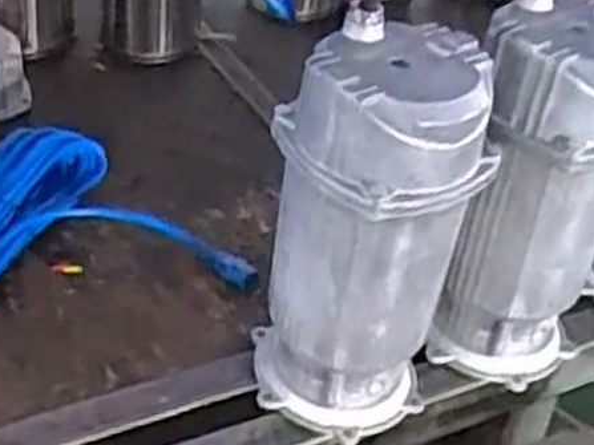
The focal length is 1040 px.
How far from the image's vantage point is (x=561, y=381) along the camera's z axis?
95.4 centimetres

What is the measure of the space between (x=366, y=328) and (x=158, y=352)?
0.641 feet

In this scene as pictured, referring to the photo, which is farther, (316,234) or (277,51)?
(277,51)

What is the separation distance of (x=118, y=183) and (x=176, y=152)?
0.095 meters

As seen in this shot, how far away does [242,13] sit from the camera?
1.377 m

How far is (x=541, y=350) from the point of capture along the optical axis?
897mm

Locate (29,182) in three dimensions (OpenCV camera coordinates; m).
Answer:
(-0.248, -0.036, 0.952)

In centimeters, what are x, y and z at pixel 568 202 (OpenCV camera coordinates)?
(19.2, -1.5, 76.6)

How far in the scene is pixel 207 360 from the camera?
2.809ft

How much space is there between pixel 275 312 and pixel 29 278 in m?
0.234

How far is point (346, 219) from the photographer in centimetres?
68.8

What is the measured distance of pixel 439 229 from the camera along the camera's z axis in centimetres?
70.0

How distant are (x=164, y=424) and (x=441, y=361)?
237 millimetres

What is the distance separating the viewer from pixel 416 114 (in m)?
0.646

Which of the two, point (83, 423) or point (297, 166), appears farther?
point (83, 423)

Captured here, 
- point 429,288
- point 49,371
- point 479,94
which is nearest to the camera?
point 479,94

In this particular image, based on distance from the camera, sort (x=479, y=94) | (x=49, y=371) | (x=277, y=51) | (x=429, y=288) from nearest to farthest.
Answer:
(x=479, y=94) → (x=429, y=288) → (x=49, y=371) → (x=277, y=51)

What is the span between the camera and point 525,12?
766mm

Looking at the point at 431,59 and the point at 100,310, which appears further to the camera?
the point at 100,310

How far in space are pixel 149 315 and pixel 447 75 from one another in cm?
34.0

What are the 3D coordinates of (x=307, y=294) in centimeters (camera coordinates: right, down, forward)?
(0.7, 5.0, 74.8)

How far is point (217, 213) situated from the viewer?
1.016 metres

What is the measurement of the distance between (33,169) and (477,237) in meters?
0.412
